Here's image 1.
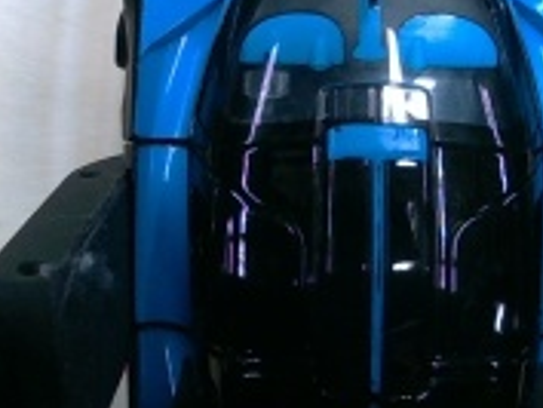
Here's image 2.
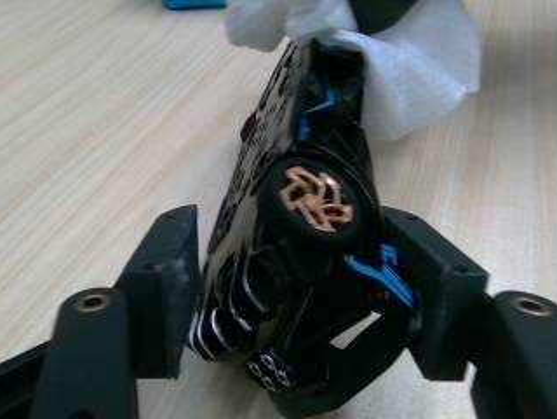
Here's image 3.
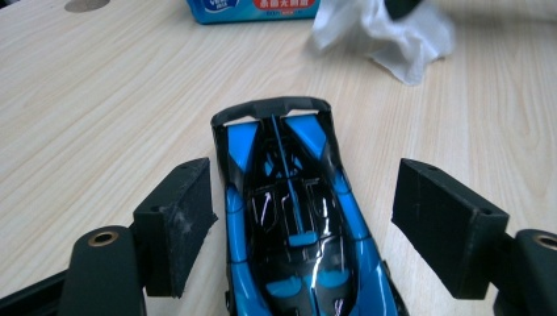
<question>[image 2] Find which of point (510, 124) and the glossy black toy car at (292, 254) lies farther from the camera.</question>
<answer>point (510, 124)</answer>
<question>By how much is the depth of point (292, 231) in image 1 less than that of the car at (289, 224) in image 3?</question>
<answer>0.046 m</answer>
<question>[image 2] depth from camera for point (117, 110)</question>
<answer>0.209 m</answer>
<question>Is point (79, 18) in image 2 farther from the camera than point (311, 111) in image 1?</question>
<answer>yes</answer>
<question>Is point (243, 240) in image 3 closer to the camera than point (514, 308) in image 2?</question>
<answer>no</answer>
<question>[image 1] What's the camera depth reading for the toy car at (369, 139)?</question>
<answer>0.073 m</answer>
